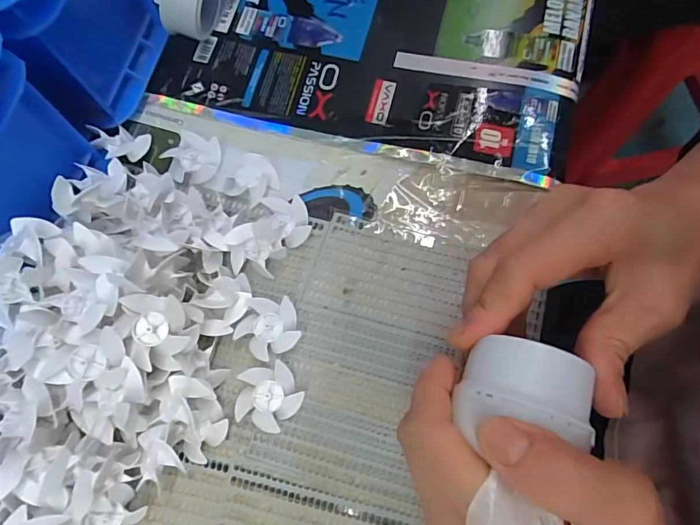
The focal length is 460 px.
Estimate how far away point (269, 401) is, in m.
0.270
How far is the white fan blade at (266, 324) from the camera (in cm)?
28.9
